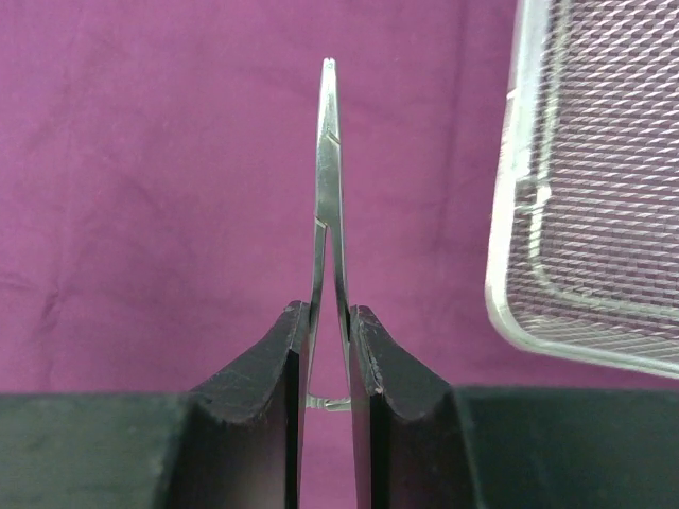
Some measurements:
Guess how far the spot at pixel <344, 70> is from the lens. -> That's 30.3 cm.
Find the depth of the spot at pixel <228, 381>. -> 8.4 cm.
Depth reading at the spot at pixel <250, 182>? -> 32.8 cm or so.
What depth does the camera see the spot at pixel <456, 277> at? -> 28.6 cm from the camera.
